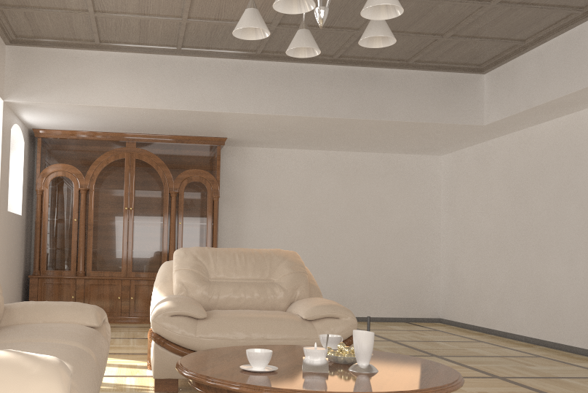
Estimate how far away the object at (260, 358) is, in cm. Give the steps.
Edge pixels: (246, 355), (272, 355)
Real span ≈ 10.1 cm
Apparent span = 272 − 246 = 26 px
Focal length ≈ 650 px
Distance = focal length × real span / apparent span = 650 × 10.1 / 26 = 252.5 cm
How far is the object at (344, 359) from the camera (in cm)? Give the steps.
Edge pixels: (327, 357), (357, 361)
Real span ≈ 13.3 cm
Apparent span = √((357 − 327)² + (361 − 357)²) = 30 px
Distance = focal length × real span / apparent span = 650 × 13.3 / 30 = 288.2 cm
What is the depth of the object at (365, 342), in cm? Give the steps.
Edge pixels: (368, 317), (373, 374)
Real span ≈ 23.0 cm
Apparent span = √((373 − 368)² + (374 − 317)²) = 57 px
Distance = focal length × real span / apparent span = 650 × 23.0 / 57 = 262.3 cm
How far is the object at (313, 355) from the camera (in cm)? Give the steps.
Edge pixels: (315, 342), (315, 373)
Real span ≈ 12.5 cm
Apparent span = 373 − 342 = 31 px
Distance = focal length × real span / apparent span = 650 × 12.5 / 31 = 262.1 cm
